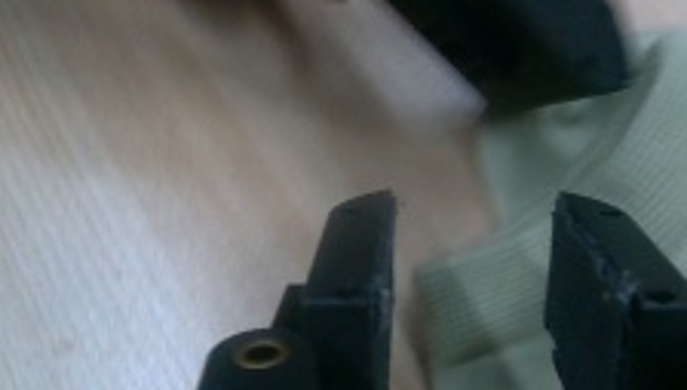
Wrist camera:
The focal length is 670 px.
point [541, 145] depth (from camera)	0.13 m
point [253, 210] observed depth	0.13 m
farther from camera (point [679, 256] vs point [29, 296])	point [29, 296]
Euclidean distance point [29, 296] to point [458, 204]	0.08 m
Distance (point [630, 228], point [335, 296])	0.04 m
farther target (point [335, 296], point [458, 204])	point [458, 204]
